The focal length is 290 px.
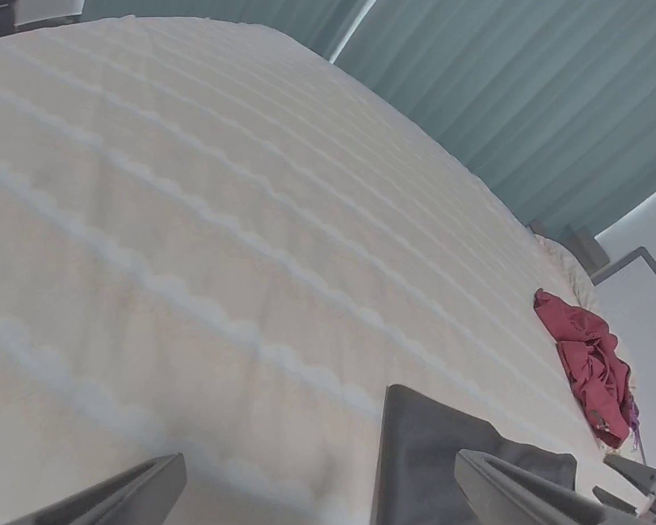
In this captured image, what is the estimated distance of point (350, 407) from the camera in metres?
0.179

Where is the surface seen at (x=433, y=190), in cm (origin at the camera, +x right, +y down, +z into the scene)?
(22.2, -15.7, 61.1)

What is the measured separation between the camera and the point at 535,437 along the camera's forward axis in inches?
11.07

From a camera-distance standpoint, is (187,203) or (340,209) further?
(340,209)

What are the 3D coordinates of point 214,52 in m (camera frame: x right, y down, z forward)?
(-0.205, -0.401, 0.478)

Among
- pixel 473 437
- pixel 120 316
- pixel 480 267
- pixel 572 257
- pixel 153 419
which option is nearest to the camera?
pixel 153 419

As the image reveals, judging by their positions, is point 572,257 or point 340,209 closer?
point 340,209

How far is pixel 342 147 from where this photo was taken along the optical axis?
18.22 inches

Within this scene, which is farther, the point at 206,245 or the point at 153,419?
the point at 206,245

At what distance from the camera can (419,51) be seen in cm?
118.4

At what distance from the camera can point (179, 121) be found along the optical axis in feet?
0.907

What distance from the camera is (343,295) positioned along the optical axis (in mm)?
243

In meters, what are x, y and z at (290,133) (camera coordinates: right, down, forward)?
(-0.049, -0.177, 0.391)

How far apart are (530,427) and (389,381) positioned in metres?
0.248

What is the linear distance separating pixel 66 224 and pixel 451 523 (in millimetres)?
316

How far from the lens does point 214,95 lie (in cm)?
35.4

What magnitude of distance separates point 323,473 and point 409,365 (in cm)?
12.3

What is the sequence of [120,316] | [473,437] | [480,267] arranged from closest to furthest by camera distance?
1. [120,316]
2. [473,437]
3. [480,267]

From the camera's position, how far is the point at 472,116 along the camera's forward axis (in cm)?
130.8

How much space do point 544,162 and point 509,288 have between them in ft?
4.178

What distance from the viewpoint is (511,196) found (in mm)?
1508

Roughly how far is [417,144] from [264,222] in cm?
74.4

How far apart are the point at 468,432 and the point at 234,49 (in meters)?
0.761
